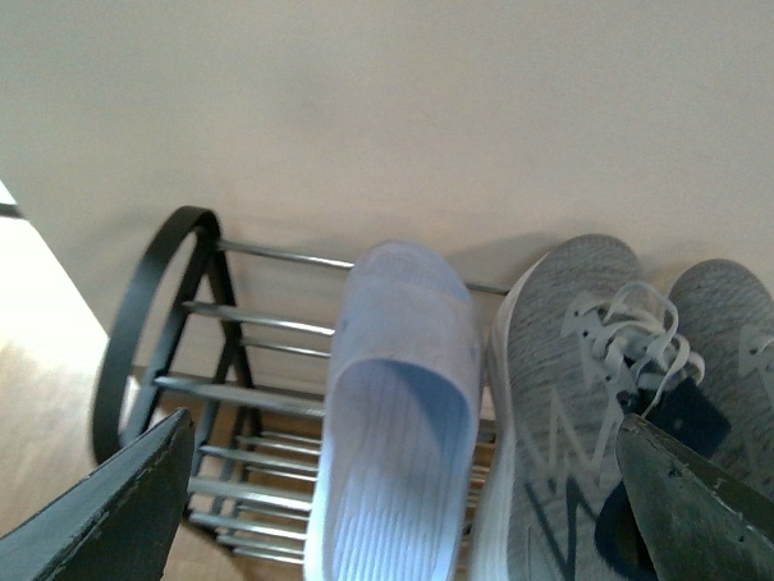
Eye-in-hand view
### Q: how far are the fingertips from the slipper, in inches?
approx. 8.6 inches

